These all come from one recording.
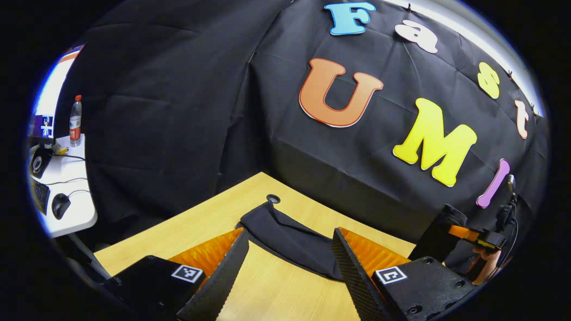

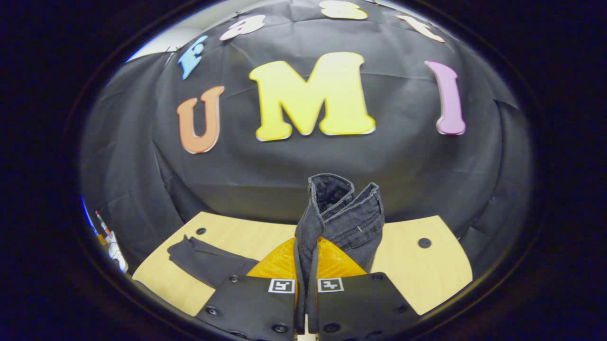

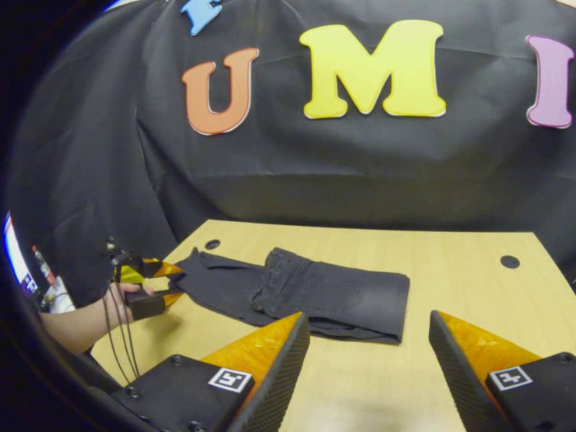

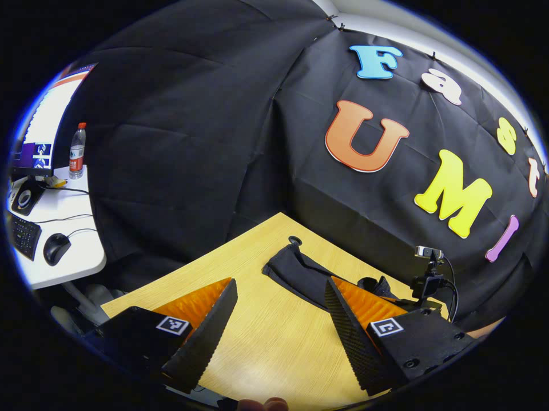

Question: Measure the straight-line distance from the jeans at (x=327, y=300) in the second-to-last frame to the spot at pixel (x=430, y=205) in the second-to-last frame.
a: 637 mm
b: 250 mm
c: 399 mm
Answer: c: 399 mm

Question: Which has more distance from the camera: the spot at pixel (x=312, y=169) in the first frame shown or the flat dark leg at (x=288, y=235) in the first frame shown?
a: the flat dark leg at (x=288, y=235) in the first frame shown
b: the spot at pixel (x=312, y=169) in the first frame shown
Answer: b: the spot at pixel (x=312, y=169) in the first frame shown

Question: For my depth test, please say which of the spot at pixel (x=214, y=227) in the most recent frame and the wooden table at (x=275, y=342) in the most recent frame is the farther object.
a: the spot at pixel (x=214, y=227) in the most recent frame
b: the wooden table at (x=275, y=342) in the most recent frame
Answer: a: the spot at pixel (x=214, y=227) in the most recent frame

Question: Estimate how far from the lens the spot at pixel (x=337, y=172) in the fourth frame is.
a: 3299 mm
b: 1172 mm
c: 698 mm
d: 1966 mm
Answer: c: 698 mm

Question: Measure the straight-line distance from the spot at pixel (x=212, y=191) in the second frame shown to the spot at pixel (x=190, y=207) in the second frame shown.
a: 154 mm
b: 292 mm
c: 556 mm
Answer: b: 292 mm

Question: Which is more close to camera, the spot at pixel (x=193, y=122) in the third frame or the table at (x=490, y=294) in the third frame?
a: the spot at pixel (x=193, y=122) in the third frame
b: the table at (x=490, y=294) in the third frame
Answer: b: the table at (x=490, y=294) in the third frame

